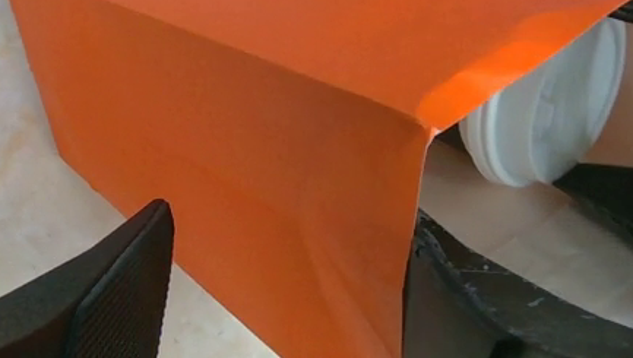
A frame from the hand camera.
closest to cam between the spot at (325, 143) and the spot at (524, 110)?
spot at (325, 143)
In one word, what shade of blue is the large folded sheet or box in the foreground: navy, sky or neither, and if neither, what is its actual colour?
Orange
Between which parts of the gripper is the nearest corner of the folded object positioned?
Between the two gripper fingers
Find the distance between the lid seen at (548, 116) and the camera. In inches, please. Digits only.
10.0
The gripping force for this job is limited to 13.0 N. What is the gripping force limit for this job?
13.0 N
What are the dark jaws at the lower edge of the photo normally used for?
Gripping and holding objects
